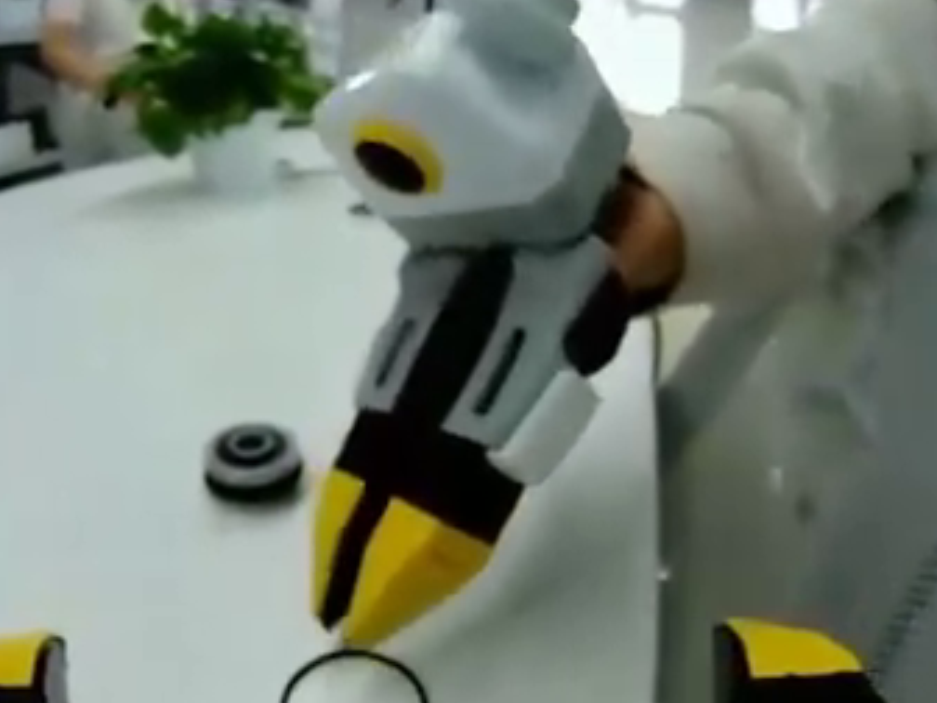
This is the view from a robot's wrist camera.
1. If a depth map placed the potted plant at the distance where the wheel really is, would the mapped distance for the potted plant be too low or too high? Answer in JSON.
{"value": "too low"}
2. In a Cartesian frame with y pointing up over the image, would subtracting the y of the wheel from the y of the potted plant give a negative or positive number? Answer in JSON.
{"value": "positive"}
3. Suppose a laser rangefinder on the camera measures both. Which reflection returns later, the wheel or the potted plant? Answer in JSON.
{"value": "the potted plant"}
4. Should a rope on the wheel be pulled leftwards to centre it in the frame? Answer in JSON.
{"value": "no"}
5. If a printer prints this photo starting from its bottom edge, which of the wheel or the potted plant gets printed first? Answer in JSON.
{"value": "the wheel"}
